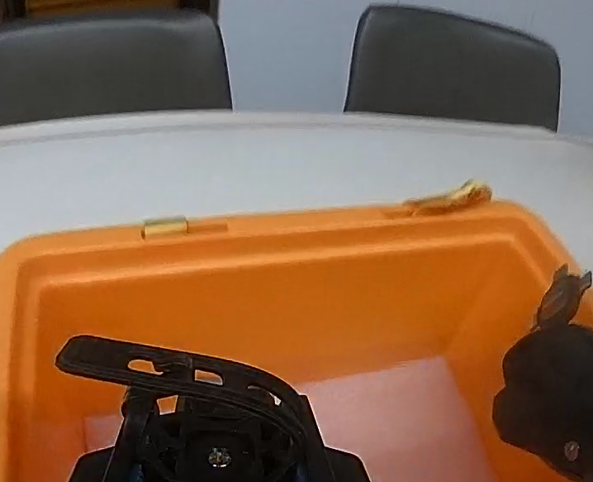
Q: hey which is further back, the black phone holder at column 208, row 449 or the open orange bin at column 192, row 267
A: The open orange bin, I'd say.
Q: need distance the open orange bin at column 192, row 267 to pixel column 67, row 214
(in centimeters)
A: I'd say 26 cm.
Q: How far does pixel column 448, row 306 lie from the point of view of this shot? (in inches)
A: 12 in, roughly.
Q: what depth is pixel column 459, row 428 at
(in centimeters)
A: 32 cm, roughly.
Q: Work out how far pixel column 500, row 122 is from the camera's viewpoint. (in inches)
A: I'd say 29 in.
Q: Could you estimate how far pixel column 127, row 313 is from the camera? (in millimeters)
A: Depth: 229 mm.
